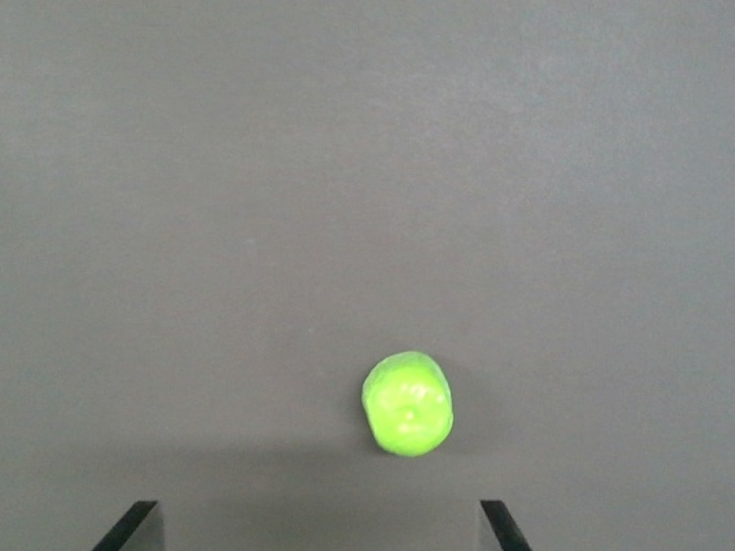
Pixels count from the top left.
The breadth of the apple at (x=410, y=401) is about 6 centimetres.
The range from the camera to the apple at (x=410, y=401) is 36 centimetres.
